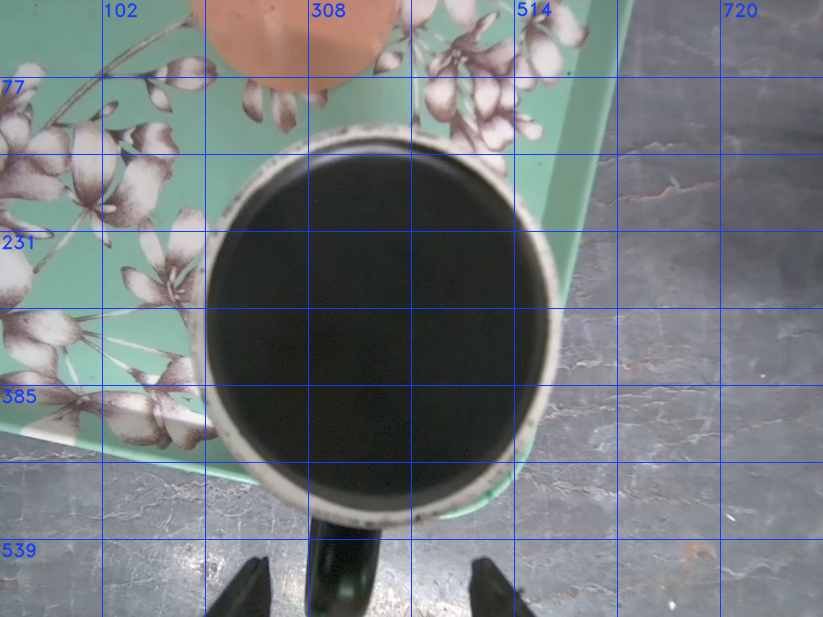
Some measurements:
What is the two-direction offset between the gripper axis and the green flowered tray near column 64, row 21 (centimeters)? left 12.1 cm and up 12.6 cm
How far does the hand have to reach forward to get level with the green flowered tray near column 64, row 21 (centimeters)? about 14.0 cm
